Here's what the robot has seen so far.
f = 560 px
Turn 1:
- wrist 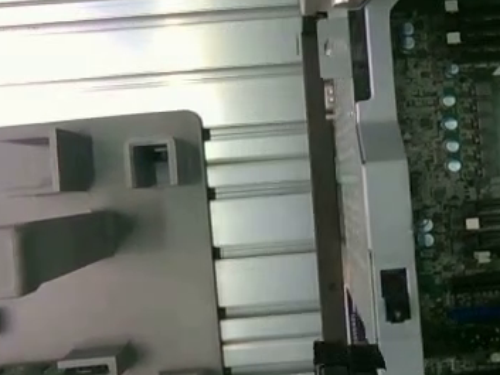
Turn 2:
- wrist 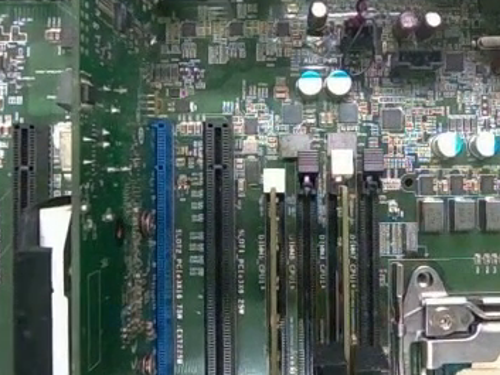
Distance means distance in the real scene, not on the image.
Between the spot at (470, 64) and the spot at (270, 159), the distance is 3 in.
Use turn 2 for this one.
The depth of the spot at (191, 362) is 8 in.
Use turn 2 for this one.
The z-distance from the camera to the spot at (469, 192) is 7 in.
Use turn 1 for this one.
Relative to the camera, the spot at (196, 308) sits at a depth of 15 in.
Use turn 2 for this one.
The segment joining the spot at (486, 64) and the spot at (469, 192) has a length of 2 in.
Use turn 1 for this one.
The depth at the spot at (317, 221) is 14 in.
